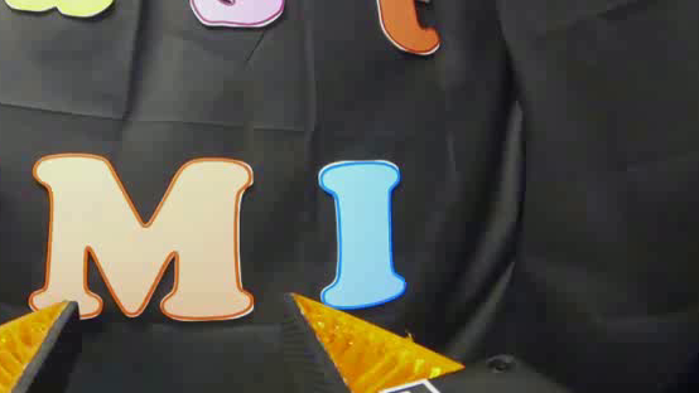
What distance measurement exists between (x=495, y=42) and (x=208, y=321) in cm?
108.6

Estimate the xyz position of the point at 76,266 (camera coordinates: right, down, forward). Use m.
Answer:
(-0.386, 0.138, 0.494)

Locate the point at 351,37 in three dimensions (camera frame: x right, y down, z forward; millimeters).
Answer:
(23, -385, 828)

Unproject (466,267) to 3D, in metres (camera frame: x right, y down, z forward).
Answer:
(0.266, 0.180, 0.859)

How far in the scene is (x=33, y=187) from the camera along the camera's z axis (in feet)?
1.559

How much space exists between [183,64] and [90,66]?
0.173 m

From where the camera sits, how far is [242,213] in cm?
63.8

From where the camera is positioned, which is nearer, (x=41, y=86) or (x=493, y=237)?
(x=41, y=86)

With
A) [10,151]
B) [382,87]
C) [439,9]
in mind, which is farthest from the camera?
[439,9]

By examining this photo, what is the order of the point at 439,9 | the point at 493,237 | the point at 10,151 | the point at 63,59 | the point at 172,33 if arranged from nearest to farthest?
the point at 10,151
the point at 63,59
the point at 172,33
the point at 493,237
the point at 439,9

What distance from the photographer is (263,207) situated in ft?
2.155

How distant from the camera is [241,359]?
60.6 centimetres

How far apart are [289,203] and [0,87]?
54.8 cm

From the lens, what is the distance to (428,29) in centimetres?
95.7

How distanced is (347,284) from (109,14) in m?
0.712

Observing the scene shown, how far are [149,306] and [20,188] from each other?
29.4 cm

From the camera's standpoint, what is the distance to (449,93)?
36.57 inches

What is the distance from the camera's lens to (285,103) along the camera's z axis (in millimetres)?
717

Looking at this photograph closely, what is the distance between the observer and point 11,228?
0.451 metres

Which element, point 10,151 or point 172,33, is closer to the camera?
point 10,151

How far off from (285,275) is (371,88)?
17.74 inches

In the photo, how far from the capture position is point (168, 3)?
2.132ft

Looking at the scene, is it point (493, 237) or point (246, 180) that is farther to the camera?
point (493, 237)
